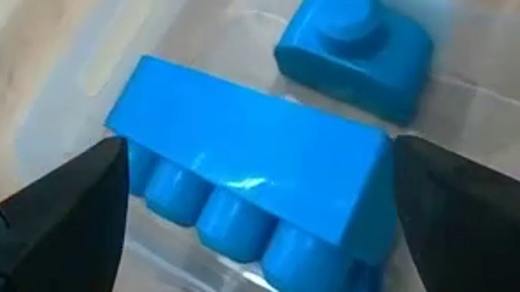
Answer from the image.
**Jaw opening for the blue block located at 354,49, in inches?**
That'd be about 2.4 inches.

